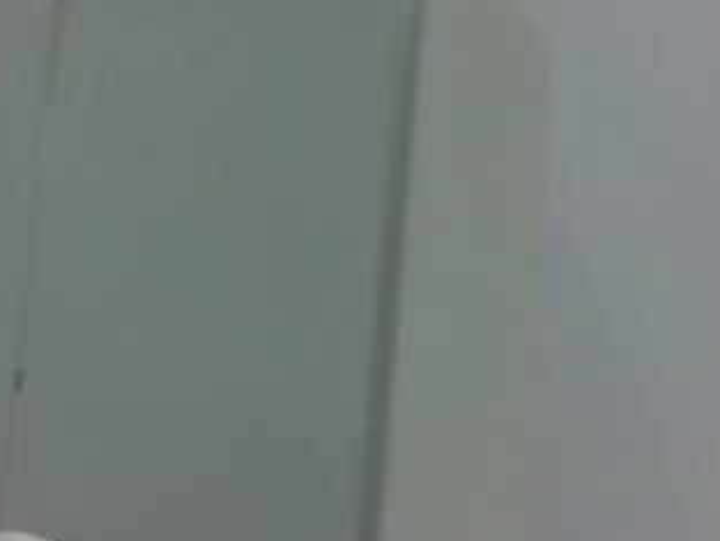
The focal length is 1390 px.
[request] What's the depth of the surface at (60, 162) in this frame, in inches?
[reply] 46.9
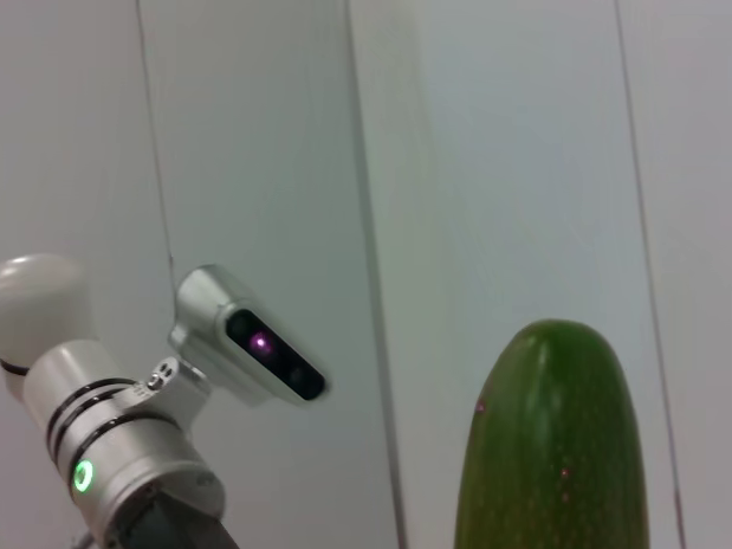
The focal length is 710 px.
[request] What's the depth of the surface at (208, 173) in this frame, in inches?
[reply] 51.9
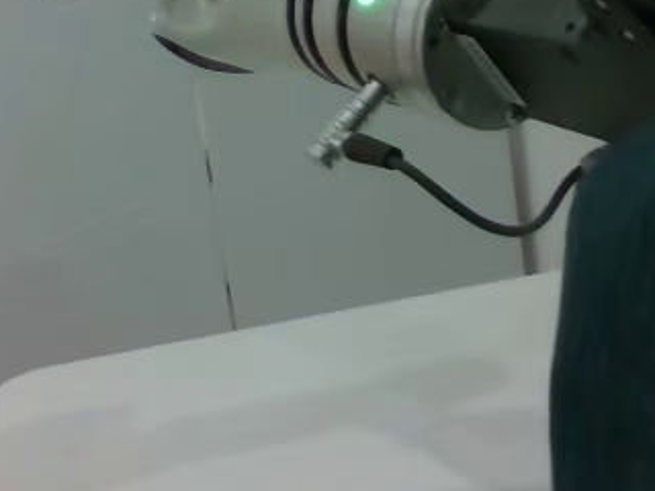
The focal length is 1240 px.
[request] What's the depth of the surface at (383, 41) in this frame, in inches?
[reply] 16.7
